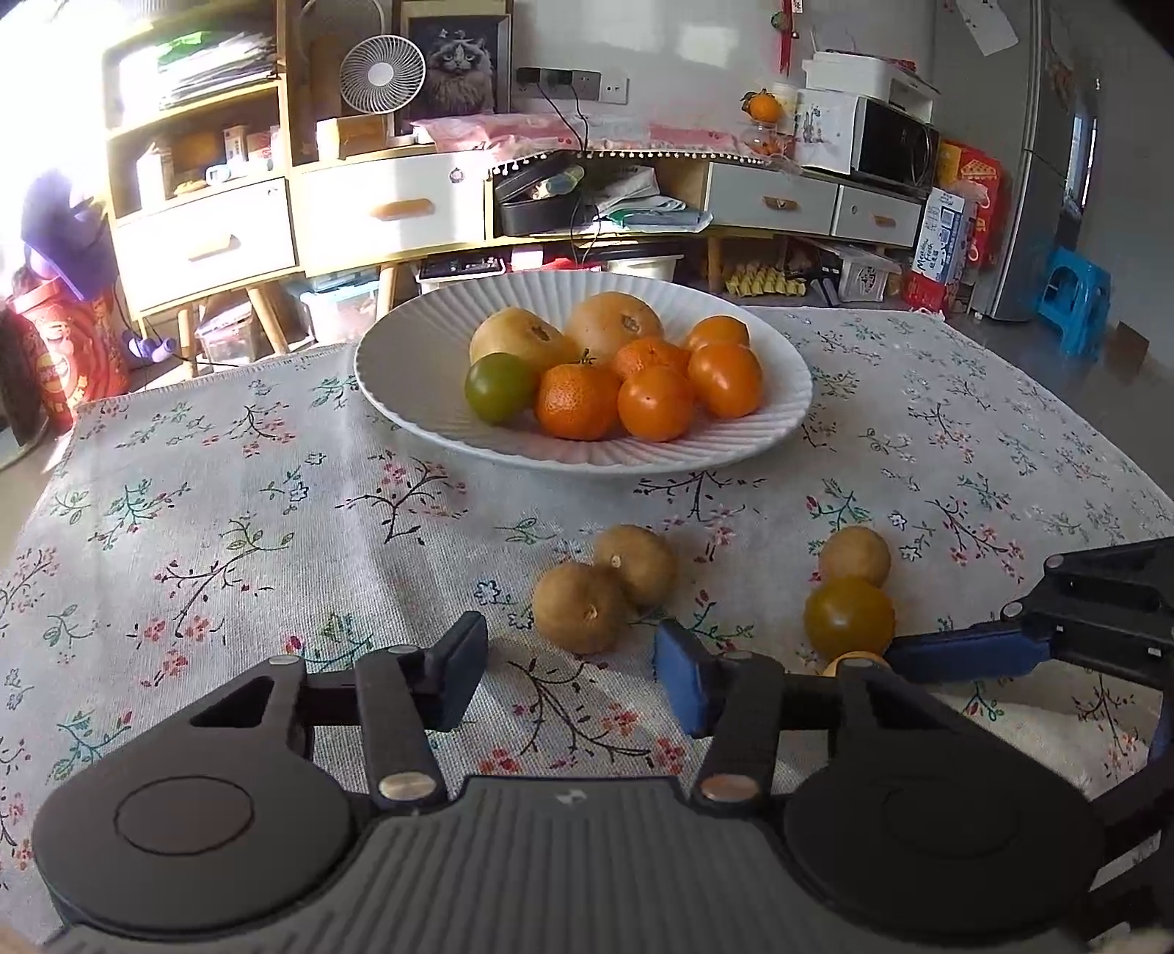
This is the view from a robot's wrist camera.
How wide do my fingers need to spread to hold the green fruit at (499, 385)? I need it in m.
Approx. 0.029 meters
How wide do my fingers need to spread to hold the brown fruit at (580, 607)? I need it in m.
Approx. 0.028 meters
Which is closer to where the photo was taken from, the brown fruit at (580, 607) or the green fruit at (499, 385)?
The brown fruit
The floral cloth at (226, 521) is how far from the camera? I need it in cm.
Approx. 18.8 centimeters
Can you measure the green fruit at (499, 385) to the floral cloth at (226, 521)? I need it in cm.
Approx. 12.4 centimeters
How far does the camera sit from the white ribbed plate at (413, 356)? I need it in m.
Approx. 0.242 meters
